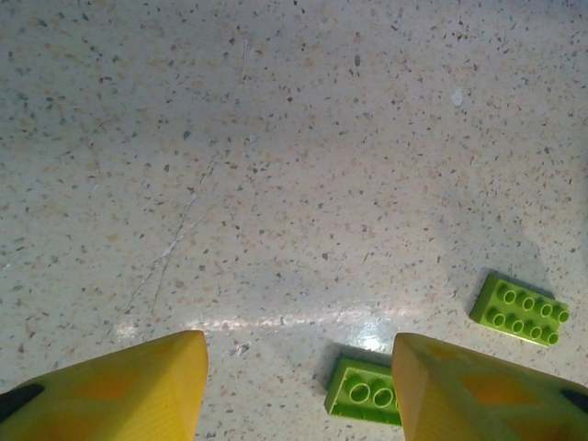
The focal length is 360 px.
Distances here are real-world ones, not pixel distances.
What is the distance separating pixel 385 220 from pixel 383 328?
6.7 centimetres

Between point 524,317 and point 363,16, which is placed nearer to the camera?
point 363,16

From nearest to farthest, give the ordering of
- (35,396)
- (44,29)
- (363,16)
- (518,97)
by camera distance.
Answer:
(35,396)
(44,29)
(363,16)
(518,97)

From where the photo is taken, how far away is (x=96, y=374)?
69 mm

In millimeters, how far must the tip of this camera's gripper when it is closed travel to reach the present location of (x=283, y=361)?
123

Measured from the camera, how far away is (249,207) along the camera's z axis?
18.6cm

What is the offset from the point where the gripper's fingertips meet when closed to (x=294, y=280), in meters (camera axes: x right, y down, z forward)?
(-0.001, -0.001, 0.106)

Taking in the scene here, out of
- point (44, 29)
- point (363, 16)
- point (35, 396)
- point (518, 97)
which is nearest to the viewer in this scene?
point (35, 396)

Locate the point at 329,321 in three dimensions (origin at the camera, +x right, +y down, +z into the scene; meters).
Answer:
(0.021, 0.059, 0.209)

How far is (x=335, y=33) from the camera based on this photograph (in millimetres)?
180

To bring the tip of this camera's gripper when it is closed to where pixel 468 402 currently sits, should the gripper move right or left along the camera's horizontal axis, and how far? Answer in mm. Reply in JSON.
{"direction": "right", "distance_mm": 27}

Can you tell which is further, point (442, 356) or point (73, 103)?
point (73, 103)

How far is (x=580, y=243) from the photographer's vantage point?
9.50 inches

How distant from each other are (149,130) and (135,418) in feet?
0.465

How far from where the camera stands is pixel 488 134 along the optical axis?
21.0 cm

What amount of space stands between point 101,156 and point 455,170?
19.0 centimetres

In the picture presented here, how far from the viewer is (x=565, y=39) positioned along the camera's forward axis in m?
0.210

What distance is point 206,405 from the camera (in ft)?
0.658

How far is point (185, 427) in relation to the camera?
0.078 meters

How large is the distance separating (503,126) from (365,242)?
10.9cm

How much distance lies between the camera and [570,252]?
0.790ft

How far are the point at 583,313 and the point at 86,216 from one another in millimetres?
326

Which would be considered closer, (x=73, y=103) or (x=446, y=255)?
(x=73, y=103)

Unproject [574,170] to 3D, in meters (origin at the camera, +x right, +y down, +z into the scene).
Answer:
(0.182, -0.032, 0.229)

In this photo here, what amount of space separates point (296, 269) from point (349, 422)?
0.109m

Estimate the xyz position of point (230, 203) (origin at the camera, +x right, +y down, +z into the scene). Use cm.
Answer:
(-3.3, -0.8, 18.4)

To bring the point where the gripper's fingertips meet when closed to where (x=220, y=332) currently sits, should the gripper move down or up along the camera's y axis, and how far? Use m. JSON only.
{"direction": "down", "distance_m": 0.027}
